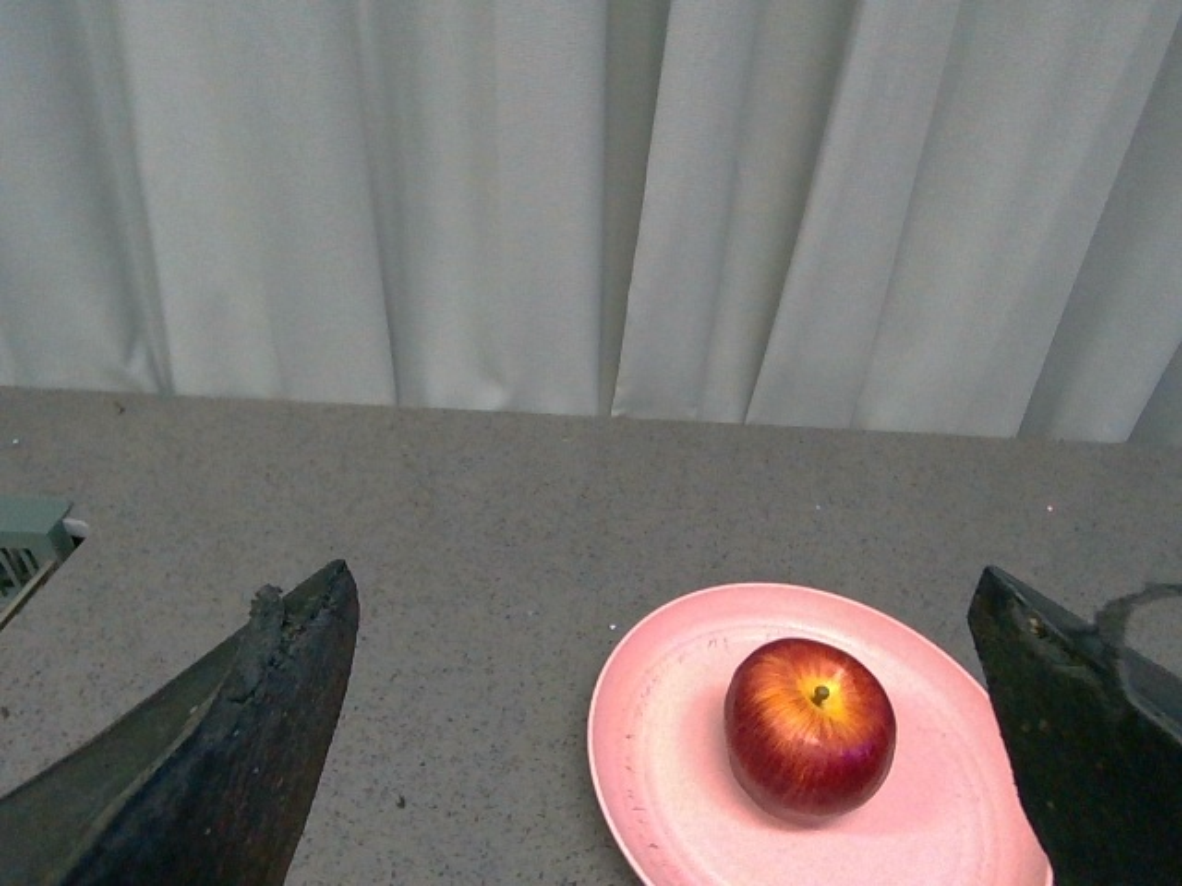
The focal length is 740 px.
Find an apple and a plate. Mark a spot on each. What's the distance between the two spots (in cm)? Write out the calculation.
Apple: at (806, 711), depth ≈ 33.9 cm
Plate: at (946, 822), depth ≈ 36.6 cm
Difference in the image plane ≈ 10.3 cm
Depth difference = 36.6 - 33.9 = 2.7 cm
Distance = √(difference in the image plane² + depth difference²) = √(10.3² + 2.7²) = 10.6 cm
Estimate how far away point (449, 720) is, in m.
0.409
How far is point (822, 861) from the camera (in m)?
0.347
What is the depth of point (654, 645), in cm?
43.8
